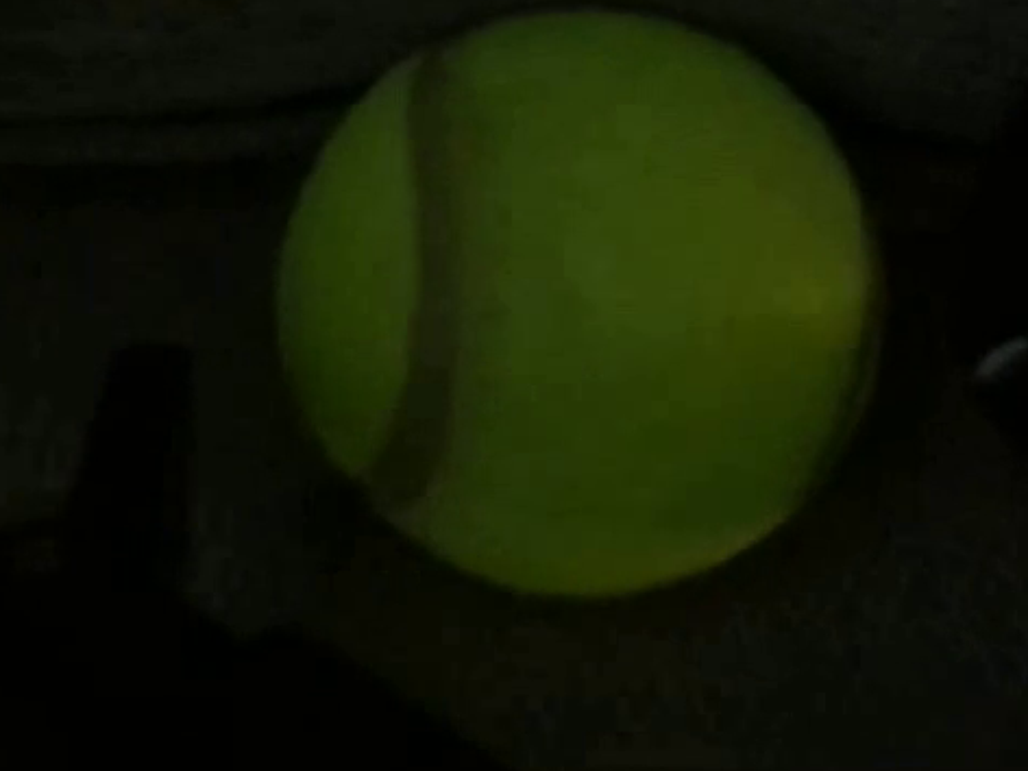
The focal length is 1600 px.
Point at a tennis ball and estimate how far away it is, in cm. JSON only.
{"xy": [578, 299], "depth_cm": 14.5}
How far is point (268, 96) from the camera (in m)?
0.19
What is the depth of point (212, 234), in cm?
20.2
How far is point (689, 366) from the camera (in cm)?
14.6
